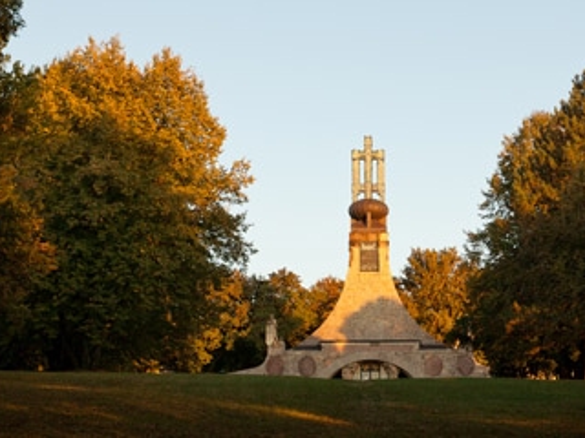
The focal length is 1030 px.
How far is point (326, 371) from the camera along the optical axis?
5751 centimetres

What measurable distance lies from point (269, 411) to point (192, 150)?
1173 inches

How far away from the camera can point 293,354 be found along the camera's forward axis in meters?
58.0

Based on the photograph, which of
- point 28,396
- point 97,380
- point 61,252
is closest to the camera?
point 28,396

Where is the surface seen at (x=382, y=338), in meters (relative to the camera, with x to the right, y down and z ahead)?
(5.13, 6.78, 58.16)

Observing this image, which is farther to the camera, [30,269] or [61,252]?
[61,252]

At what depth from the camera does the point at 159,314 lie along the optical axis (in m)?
40.8

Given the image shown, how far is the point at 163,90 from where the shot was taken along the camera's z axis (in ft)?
161

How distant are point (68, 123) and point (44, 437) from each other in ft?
94.7

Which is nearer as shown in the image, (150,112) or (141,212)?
(141,212)

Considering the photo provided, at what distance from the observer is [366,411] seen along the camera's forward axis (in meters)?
21.7

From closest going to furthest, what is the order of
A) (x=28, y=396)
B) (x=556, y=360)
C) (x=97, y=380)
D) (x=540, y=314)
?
(x=28, y=396) → (x=97, y=380) → (x=540, y=314) → (x=556, y=360)

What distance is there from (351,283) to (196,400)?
38.1 meters

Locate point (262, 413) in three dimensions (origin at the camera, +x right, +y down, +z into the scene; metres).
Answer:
(-0.58, 3.78, 20.09)

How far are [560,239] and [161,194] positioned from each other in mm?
17649

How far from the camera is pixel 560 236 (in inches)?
1766

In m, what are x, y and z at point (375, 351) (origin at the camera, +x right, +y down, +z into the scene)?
(4.70, 7.48, 57.97)

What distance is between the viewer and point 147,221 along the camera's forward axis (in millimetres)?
40470

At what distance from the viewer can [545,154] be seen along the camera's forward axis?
6218cm

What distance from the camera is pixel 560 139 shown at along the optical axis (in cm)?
6365

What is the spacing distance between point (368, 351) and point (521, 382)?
20565mm

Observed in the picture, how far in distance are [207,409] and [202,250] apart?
2348 centimetres

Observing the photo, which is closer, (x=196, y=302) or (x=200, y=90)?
(x=196, y=302)
